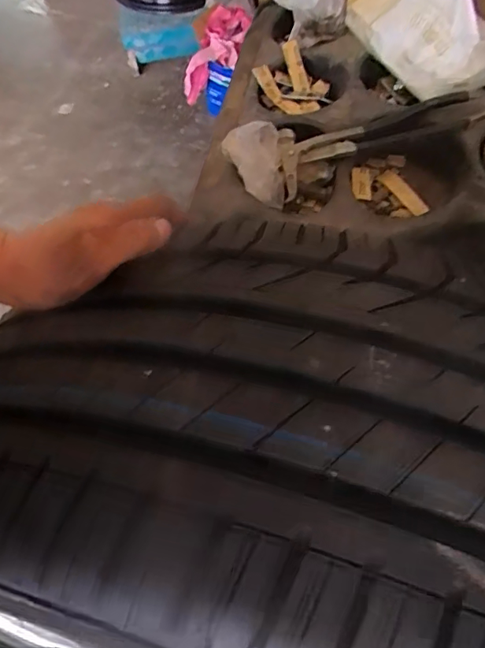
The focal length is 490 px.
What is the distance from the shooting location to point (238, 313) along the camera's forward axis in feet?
0.837

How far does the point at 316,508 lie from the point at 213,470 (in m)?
0.042

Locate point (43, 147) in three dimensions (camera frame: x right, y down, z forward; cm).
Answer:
(-70.1, -62.1, 171.2)

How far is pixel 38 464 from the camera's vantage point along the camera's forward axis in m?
0.221

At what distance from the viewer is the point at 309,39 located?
1.993 feet

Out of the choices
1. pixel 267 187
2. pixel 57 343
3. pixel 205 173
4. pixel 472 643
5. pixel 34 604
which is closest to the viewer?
pixel 472 643

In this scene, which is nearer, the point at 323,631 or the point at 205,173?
the point at 323,631

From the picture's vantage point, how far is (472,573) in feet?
0.589

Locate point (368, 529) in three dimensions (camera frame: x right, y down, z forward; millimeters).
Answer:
(46, 75, 185)

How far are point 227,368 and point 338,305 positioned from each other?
0.219 ft

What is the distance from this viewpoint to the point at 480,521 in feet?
0.622

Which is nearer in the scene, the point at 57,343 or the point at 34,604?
the point at 34,604

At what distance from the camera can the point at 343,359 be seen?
8.98 inches

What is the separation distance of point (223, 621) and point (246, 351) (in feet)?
0.352

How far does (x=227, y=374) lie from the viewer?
228mm

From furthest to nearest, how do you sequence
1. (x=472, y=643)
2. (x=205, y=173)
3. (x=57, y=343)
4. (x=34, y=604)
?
(x=205, y=173), (x=57, y=343), (x=34, y=604), (x=472, y=643)

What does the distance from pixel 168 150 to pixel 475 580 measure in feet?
5.609

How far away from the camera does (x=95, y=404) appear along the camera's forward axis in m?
0.230

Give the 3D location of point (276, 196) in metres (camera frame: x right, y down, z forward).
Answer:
(0.034, -0.126, 0.484)

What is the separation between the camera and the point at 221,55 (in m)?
1.492

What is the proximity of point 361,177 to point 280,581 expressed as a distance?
427mm

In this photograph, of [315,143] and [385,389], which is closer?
[385,389]

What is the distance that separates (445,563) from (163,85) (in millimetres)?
1973
